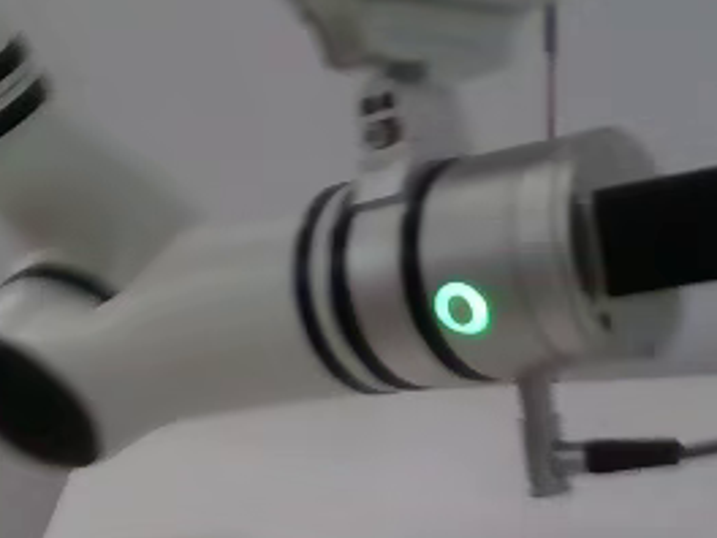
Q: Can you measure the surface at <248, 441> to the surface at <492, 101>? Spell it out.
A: eight inches
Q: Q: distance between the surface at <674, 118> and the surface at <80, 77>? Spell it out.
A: eleven inches
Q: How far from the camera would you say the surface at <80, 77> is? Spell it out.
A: thirty-one inches
